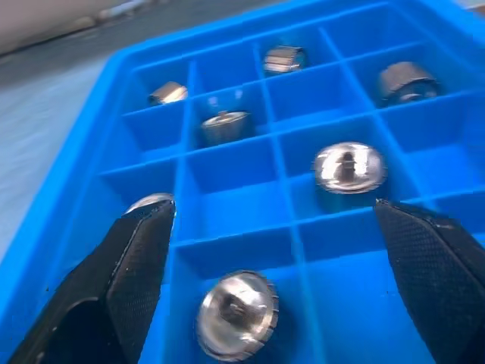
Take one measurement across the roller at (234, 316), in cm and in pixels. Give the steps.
Actual size ≈ 3.1 cm
Edge pixels: (197, 316), (277, 316)
Apparent size = 277 - 197 = 80 px
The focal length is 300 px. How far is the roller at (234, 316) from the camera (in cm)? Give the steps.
Distance = focal length × actual size / apparent size = 300 × 3.1 / 80 = 11.6 cm
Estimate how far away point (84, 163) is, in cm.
16.0
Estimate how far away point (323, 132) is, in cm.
15.8
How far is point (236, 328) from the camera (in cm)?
10.9
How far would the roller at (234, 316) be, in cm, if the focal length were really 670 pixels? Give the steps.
Distance = focal length × actual size / apparent size = 670 × 3.1 / 80 = 26.0 cm
